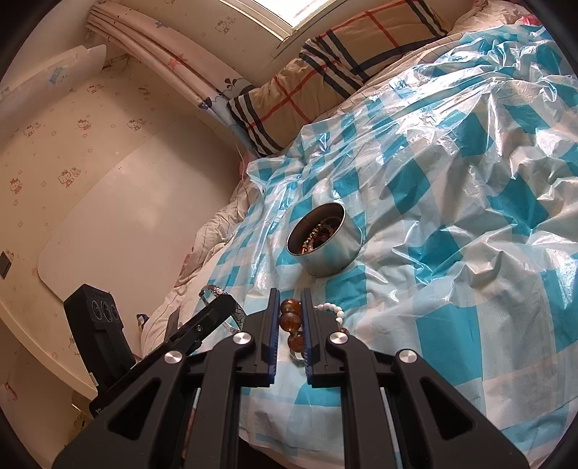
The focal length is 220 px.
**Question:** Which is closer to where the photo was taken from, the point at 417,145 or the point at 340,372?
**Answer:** point at 340,372

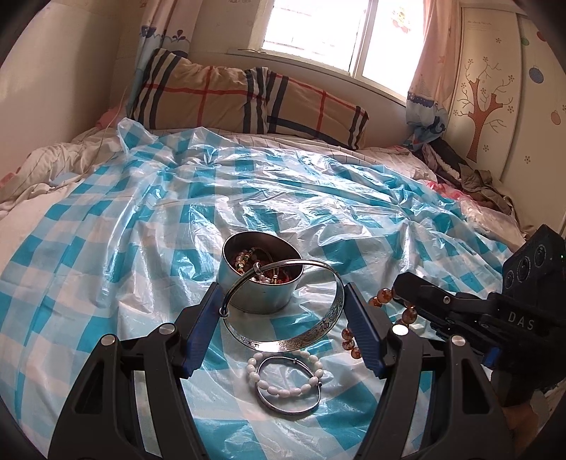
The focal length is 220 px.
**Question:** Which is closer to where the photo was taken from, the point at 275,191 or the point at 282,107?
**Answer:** point at 275,191

